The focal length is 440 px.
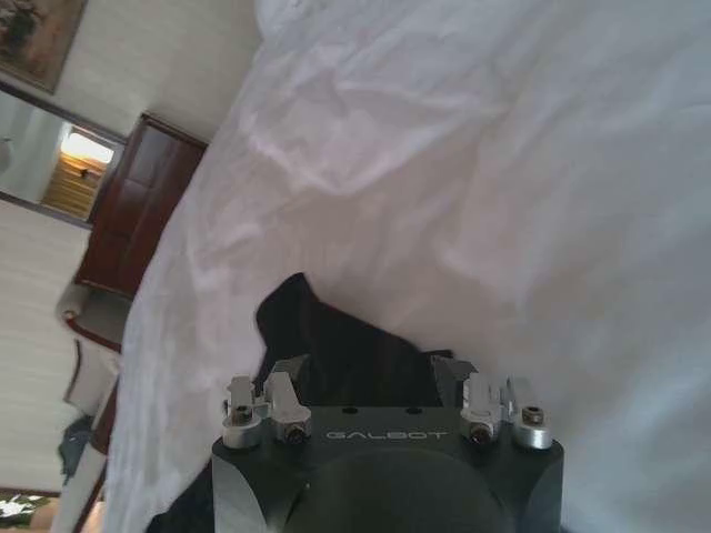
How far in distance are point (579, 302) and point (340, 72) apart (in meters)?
0.40

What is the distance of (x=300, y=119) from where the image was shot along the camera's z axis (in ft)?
1.76

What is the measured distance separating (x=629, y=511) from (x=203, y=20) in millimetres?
3313

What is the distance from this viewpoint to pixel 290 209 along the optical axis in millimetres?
494

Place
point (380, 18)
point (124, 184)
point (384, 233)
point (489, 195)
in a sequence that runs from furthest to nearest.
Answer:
point (124, 184) → point (380, 18) → point (384, 233) → point (489, 195)

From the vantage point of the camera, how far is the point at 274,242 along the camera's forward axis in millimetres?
493

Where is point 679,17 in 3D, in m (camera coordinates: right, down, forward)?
(0.133, -0.102, 0.175)

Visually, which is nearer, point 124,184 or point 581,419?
point 581,419

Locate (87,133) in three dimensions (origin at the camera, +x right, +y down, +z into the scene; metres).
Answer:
(-1.684, -0.868, 2.764)

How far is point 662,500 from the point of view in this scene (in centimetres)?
13.5

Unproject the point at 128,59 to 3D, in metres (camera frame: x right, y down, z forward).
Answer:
(-1.402, -1.328, 2.727)

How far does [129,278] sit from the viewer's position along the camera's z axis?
9.088 ft

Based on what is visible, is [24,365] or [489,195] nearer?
[489,195]

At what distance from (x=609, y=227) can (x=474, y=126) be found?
5.19 inches

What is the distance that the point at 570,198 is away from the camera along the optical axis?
19.1cm

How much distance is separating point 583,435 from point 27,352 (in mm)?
3863

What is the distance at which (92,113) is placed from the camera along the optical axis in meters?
2.76

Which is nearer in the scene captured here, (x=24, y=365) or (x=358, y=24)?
(x=358, y=24)

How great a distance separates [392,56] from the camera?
15.70 inches

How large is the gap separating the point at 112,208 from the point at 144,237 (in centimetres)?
24.6

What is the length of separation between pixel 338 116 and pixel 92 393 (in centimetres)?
361.0

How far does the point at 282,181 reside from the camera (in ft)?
1.78

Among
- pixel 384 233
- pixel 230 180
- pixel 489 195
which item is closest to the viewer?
pixel 489 195
